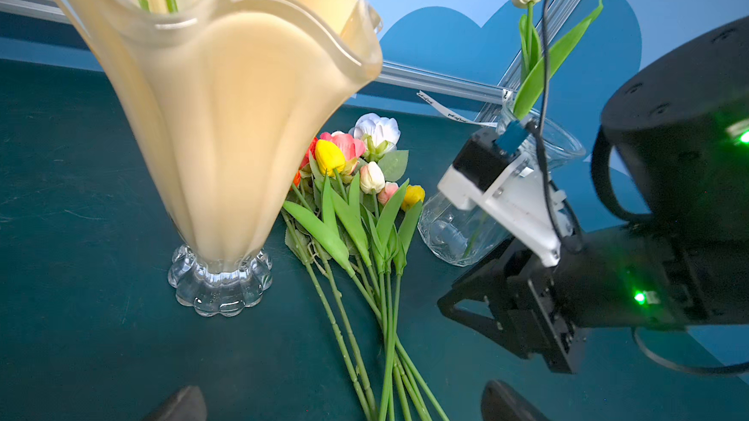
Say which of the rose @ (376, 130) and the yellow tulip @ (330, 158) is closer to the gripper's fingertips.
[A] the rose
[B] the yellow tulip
[B] the yellow tulip

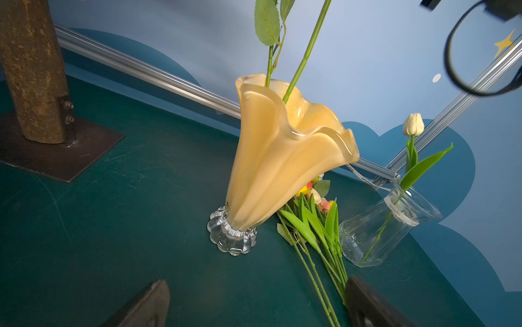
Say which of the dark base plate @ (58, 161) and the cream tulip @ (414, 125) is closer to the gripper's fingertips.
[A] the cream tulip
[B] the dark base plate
[B] the dark base plate

